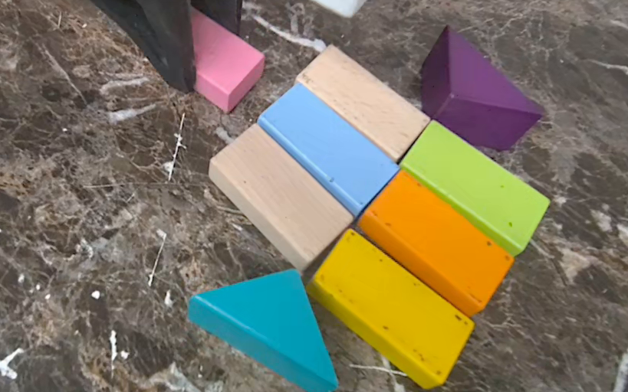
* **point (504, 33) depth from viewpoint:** 319 mm.
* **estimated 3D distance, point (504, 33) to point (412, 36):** 53 mm.
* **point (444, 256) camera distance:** 228 mm.
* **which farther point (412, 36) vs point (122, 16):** Point (412, 36).
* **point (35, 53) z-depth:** 237 mm.
